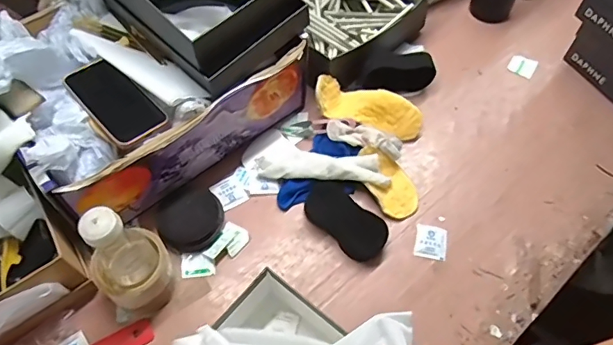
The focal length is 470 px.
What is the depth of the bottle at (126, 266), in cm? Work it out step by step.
Edge pixels: (117, 213), (117, 306)
Physical size: about 11.1 cm
Size in pixels = 306 - 213 = 93 px
Distance = focal length * physical size / size in pixels = 470 * 11.1 / 93 = 56.1 cm
